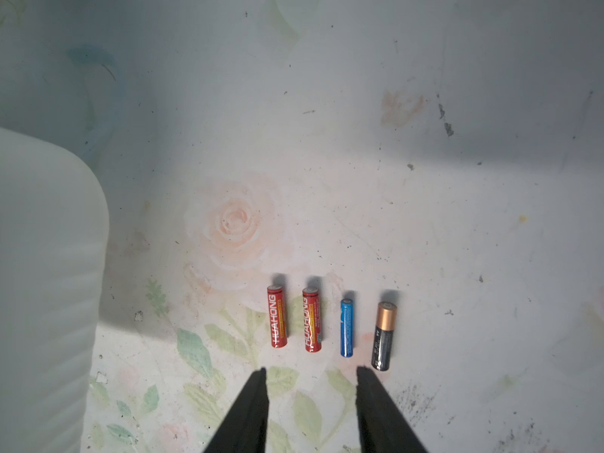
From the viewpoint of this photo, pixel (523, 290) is 180 mm away.
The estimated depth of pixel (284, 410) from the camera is 233 mm.
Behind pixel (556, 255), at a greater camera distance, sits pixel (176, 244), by 60 mm.
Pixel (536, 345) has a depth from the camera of 183 mm.
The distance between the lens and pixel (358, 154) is 192 mm.
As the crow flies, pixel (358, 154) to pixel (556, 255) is 150 mm.
